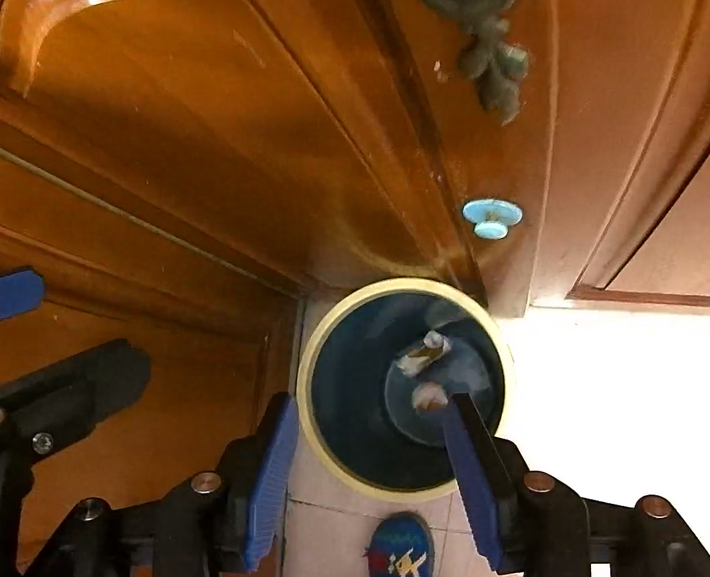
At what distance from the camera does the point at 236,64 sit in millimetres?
149

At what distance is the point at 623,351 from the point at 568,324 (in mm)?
105

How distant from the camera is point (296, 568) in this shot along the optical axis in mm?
643

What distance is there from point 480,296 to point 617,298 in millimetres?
209

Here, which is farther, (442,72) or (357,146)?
(357,146)

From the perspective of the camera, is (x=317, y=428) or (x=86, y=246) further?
(x=317, y=428)

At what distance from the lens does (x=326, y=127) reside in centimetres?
19.4

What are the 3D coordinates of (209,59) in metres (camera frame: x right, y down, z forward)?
(-0.061, -0.096, 0.145)

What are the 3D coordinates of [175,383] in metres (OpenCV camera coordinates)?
(-0.216, 0.111, 0.450)

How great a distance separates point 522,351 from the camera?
601mm

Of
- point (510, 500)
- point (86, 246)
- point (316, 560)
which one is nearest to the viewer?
point (510, 500)

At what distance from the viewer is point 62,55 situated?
13.0 cm

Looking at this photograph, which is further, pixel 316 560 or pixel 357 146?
pixel 316 560

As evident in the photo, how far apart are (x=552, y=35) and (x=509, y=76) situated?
0.085 feet

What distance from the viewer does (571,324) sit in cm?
58.2

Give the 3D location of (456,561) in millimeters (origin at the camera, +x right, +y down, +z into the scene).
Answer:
(164, 446, 551)

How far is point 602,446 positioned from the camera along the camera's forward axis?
1.710ft

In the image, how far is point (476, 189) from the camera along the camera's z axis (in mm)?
230

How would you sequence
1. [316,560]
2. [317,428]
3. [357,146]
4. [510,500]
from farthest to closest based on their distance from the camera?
[316,560] → [317,428] → [357,146] → [510,500]

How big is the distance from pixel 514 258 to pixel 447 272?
86mm

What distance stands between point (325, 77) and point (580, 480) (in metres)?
0.645

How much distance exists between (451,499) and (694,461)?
1.393 feet

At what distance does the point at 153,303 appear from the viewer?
1.363ft
